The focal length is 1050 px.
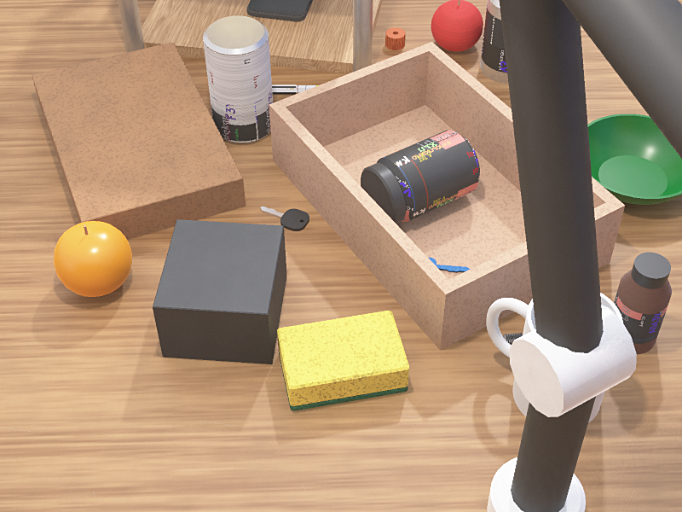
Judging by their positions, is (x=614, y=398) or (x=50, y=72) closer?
(x=614, y=398)

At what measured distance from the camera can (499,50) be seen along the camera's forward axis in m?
1.17

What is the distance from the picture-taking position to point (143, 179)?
102.7 cm

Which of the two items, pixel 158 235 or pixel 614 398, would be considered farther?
pixel 158 235

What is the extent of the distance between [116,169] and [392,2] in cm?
45.8

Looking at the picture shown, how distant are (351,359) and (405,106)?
1.218 feet

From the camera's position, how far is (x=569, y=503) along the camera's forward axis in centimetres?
78.4

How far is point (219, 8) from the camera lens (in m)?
1.27

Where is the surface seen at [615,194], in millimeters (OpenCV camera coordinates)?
(267, -60, 1021)

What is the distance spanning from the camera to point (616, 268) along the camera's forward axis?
996 millimetres

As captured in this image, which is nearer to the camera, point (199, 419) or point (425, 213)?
point (199, 419)

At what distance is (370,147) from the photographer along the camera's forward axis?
1.11 m

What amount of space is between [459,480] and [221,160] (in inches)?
15.99

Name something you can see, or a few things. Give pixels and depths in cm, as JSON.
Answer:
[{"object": "bottle", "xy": [644, 299], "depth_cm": 87.6}, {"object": "box", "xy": [137, 142], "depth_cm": 106.6}]

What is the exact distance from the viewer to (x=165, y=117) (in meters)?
1.09

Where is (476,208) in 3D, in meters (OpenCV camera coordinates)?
(0.136, -0.047, 1.049)

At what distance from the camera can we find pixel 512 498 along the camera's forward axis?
786 mm

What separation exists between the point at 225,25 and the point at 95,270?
11.73 inches
